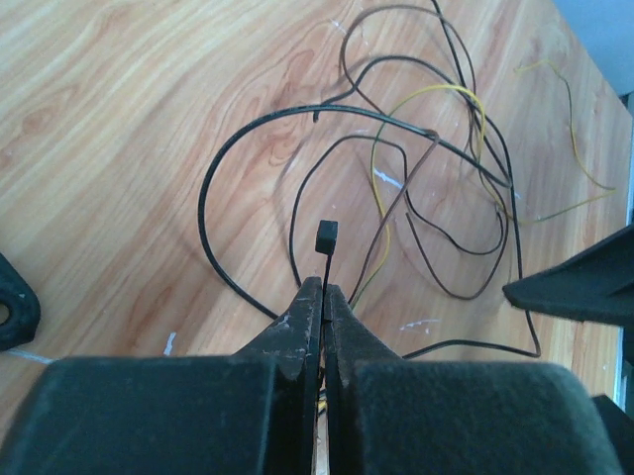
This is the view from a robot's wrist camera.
[request] How much distance separates the camera from the spot at pixel (613,433)?
[reply] 20.3 cm
[request] Which is the more distant of the spot at pixel (320,336) and the spot at pixel (23,254)?
[reply] the spot at pixel (23,254)
[request] How far is the spot at pixel (440,36) from me, looking through this camera?
[reply] 30.7 cm
[request] Is the spot at pixel (396,240) further back in the scene than the spot at pixel (263,232)?
[reply] yes
